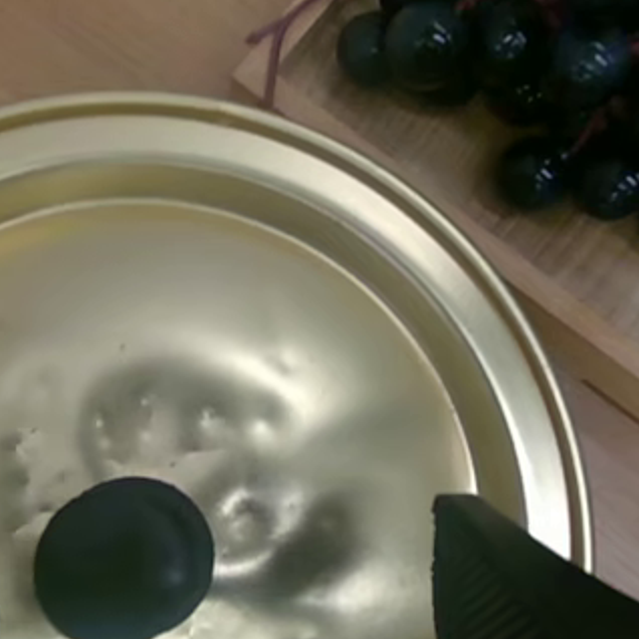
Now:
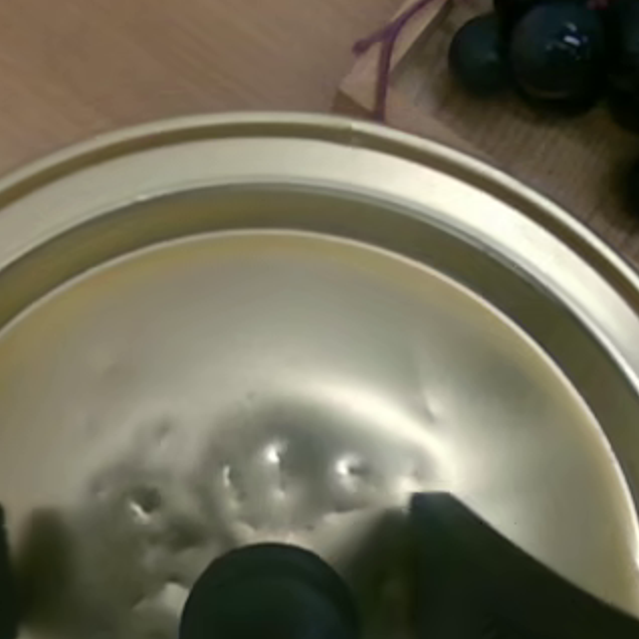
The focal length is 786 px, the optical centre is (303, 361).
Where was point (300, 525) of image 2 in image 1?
[163, 462]
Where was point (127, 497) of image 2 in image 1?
[8, 438]
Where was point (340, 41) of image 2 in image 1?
[240, 32]
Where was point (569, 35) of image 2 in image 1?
[436, 33]
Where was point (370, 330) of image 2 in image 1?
[234, 292]
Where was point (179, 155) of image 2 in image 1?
[61, 132]
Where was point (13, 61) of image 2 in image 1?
out of view
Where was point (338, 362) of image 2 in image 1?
[203, 320]
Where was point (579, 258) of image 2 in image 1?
[421, 231]
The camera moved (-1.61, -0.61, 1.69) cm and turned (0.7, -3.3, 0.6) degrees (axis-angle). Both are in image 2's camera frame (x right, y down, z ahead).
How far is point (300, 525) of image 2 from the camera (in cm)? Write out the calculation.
Same point in image 1: (163, 462)
Lens distortion: small
Without the rotation = (163, 462) rotated by (-0.7, 3.3, -0.6) degrees = (210, 472)
Shift in x = 210 - 300 = -90 px
Pixels from centre = 210 - 303 = -93 px
Depth = (focal length × move right - pixels from centre × move ahead) / shift = (786 × (-1.61) - (-93) × 1.69) / (-90) = (-1265.46 - (-157.17)) / (-90) = -1108.29 / (-90) = 12.3 cm
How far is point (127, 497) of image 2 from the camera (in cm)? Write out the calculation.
Same point in image 1: (8, 438)
Lens distortion: small
Without the rotation = (8, 438) rotated by (-0.7, 3.3, -0.6) degrees = (59, 449)
Shift in x = 59 - 127 = -68 px
Pixels from centre = 59 - 303 = -244 px
Depth = (focal length × move right - pixels from centre × move ahead) / shift = (786 × (-1.61) - (-244) × 1.69) / (-68) = (-1265.46 - (-412.36)) / (-68) = -853.1 / (-68) = 12.5 cm
